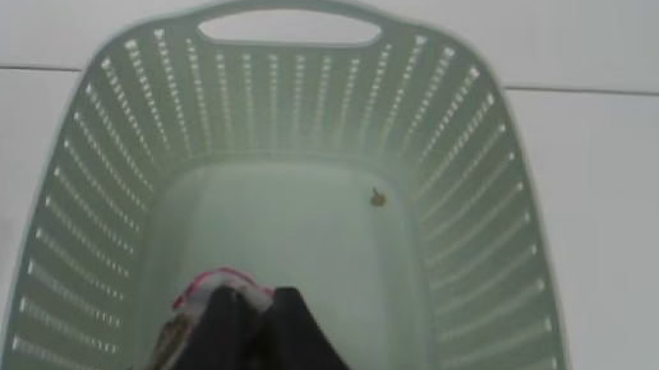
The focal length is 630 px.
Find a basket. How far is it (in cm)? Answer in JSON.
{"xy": [88, 151], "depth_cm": 22.7}
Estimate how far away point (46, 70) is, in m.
0.33
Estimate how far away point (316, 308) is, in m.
0.27
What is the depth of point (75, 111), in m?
0.22
